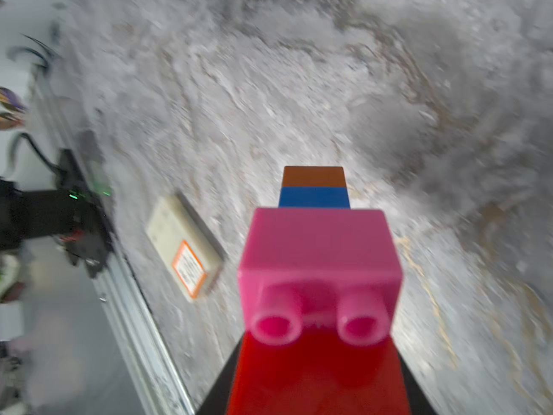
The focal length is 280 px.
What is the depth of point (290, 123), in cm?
22.6
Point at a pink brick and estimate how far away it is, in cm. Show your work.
Position in the image: (320, 275)
Endpoints: (237, 275), (402, 277)
Apparent size = √((402 − 237)² + (277 − 275)²) = 165 px
Physical size ≈ 3.2 cm
Distance from the camera = focal length × physical size / apparent size = 280 × 3.2 / 165 = 5.4 cm
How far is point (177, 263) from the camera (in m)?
0.271
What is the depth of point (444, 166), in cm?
17.1
